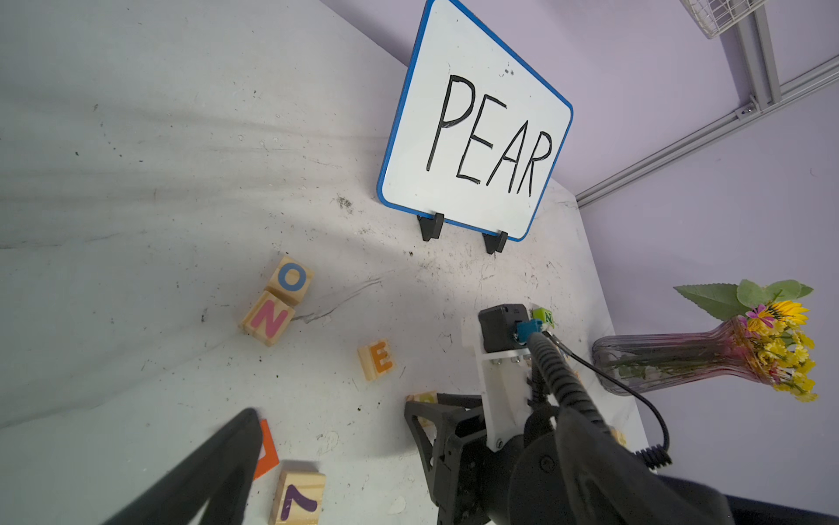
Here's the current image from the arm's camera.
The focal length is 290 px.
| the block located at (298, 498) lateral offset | 8 centimetres left |
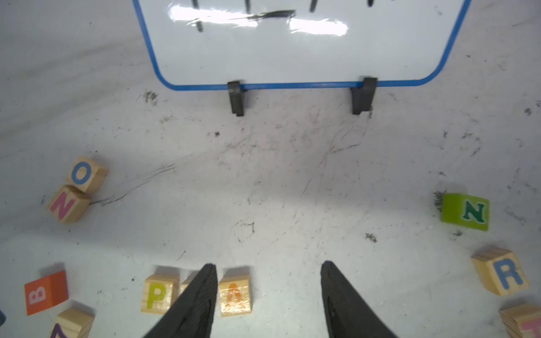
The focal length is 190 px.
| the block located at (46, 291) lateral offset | 23 centimetres left |
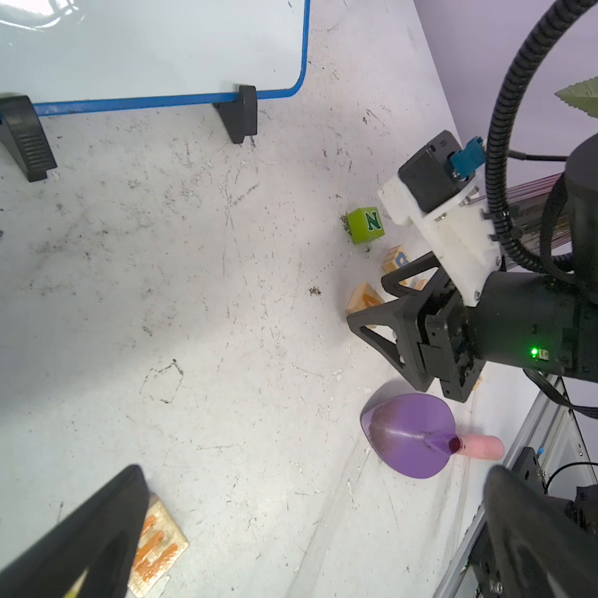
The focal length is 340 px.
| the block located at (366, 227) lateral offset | 5 centimetres right |
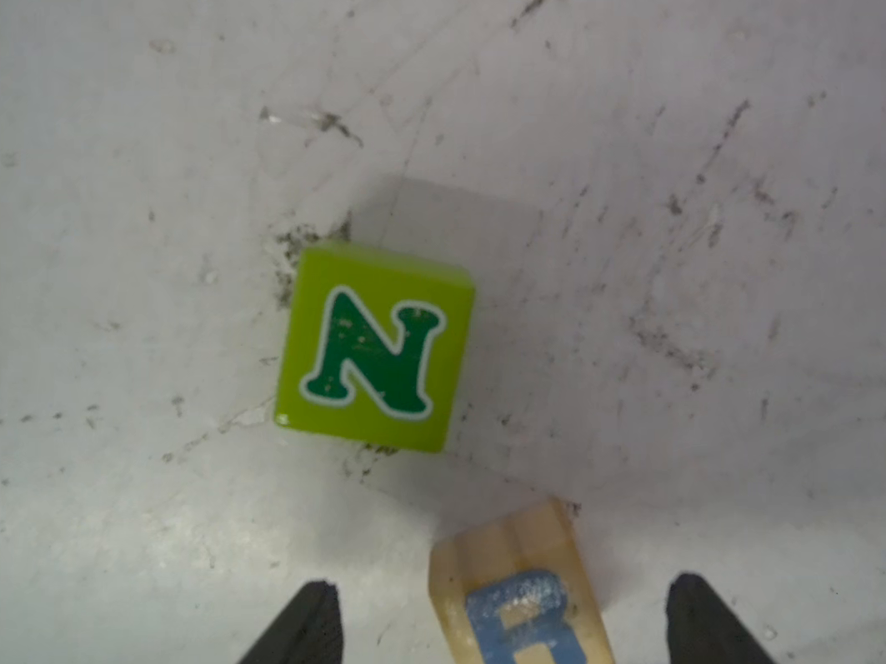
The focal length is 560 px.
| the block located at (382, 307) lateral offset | 2 centimetres left |
